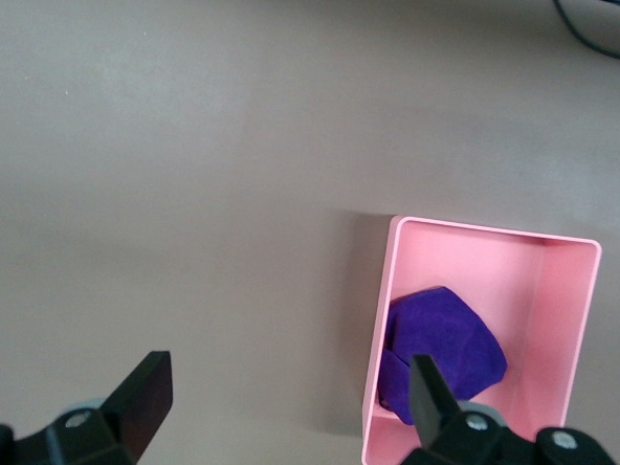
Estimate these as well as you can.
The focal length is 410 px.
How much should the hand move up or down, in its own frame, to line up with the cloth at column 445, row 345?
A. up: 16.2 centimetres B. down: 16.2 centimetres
B.

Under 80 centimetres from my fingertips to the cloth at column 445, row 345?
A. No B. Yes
B.

